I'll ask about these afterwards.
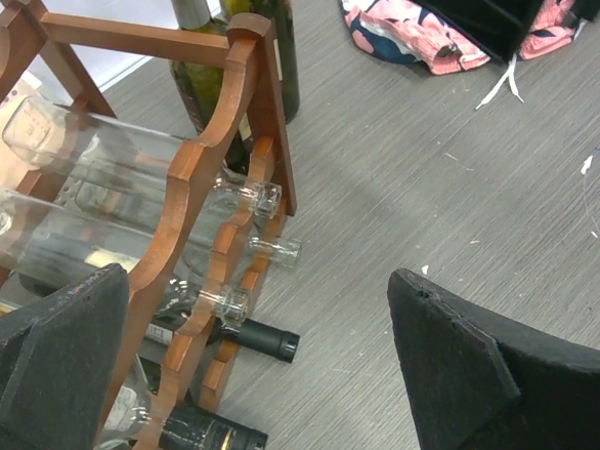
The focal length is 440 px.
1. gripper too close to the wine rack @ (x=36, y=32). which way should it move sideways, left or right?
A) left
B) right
B
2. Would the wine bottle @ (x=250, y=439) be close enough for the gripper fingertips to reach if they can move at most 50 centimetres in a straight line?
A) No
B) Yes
B
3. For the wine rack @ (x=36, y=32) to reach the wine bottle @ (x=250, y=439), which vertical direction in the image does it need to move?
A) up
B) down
B
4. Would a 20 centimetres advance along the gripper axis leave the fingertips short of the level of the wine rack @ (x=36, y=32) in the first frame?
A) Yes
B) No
A
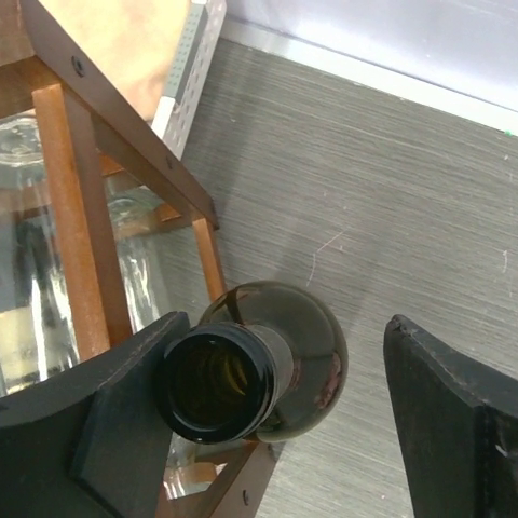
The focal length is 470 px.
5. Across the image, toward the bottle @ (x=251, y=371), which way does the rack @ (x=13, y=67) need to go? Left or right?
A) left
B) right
B
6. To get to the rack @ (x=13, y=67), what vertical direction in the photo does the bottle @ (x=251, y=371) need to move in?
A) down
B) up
B
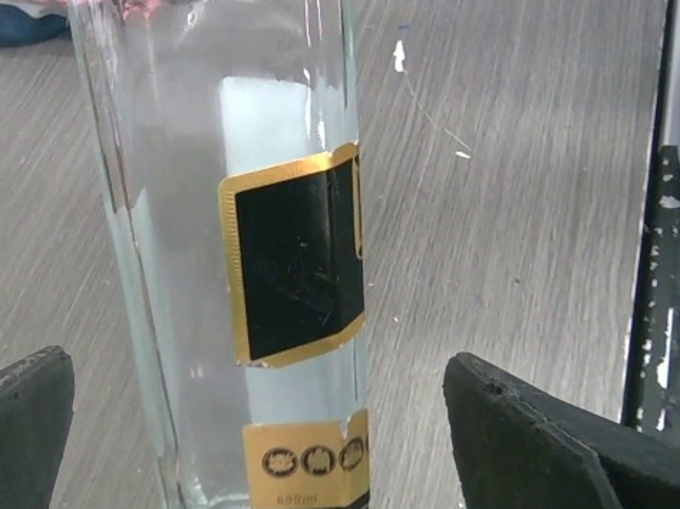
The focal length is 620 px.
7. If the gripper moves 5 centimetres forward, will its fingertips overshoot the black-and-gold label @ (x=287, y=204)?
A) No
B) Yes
B
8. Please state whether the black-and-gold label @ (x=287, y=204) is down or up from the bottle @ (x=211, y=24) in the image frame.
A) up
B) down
B
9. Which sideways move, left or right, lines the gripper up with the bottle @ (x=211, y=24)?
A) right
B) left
B
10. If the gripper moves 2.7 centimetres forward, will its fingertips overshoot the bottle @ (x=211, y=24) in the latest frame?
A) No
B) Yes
A
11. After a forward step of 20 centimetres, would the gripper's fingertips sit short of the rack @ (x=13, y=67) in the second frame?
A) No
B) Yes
A
